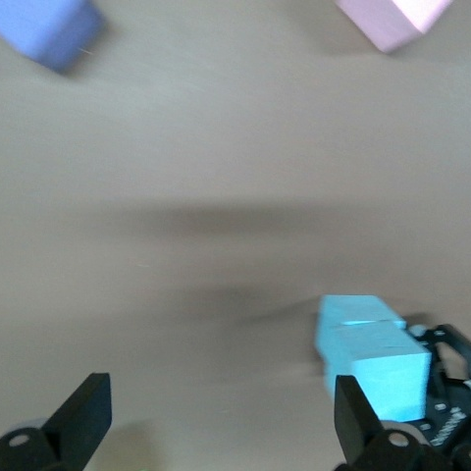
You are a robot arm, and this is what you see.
**Question:** Would lining up on the blue block at pixel (50,31) mean heading right?
**Answer:** no

**Question:** distance from camera to the blue block at pixel (50,31)? No need to be exact.
**Answer:** 25 cm

